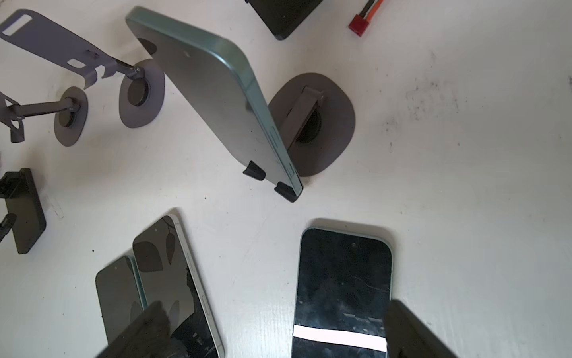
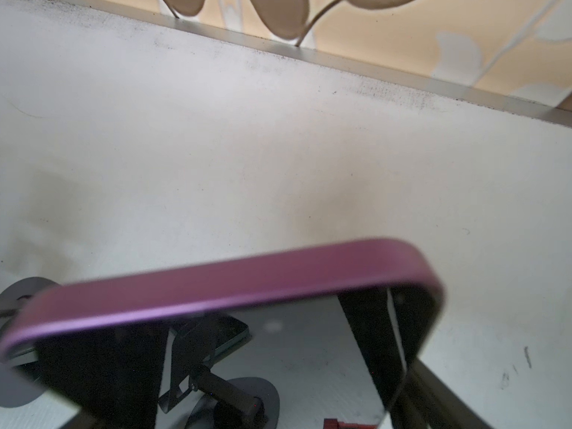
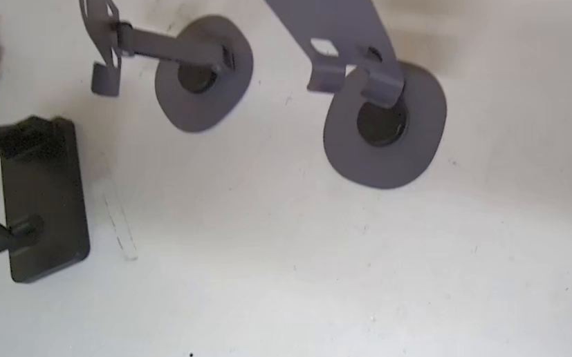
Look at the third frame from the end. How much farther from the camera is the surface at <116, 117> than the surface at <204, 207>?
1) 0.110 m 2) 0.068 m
2)

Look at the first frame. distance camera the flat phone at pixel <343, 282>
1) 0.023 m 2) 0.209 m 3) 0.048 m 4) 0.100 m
2)

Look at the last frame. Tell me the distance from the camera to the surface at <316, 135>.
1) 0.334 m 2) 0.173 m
1)

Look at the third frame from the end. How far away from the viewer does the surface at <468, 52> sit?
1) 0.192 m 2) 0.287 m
1)

